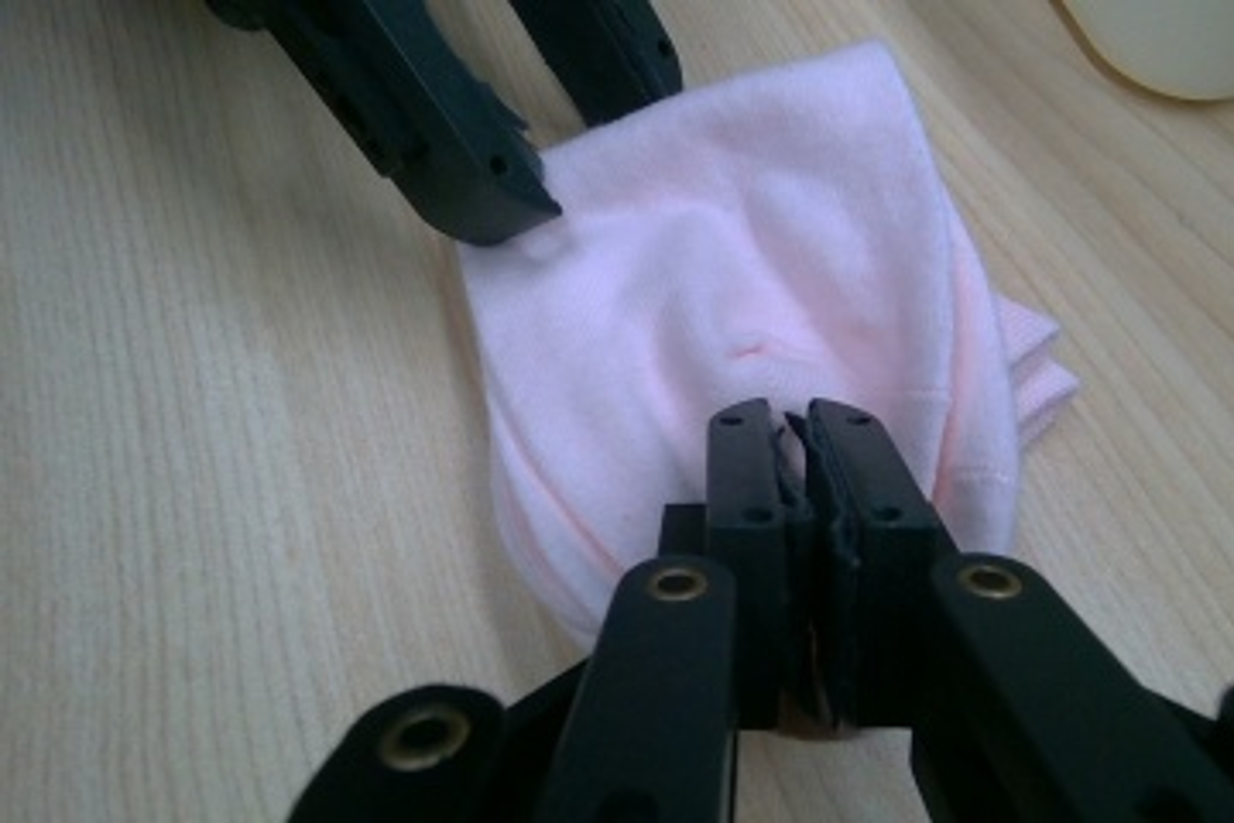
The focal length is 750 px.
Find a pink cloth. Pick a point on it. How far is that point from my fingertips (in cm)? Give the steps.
Where the fingertips would meet: pixel (784, 455), depth: about 11.2 cm
Pink cloth: pixel (755, 265), depth: about 10.9 cm
Forward = object depth - fingertip depth = 10.9 - 11.2 = -0.3 cm
Right of the fingertips: about -0.4 cm
Down from the fingertips: about -2.8 cm
Total distance = sqrt(forward^2 + right^2 + down^2) = sqrt((-0.3)^2 + (-0.4)^2 + (-2.8)^2) = 2.8 cm
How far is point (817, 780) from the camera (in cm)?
10.5
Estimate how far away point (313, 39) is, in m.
0.101
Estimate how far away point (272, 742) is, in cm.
9.9
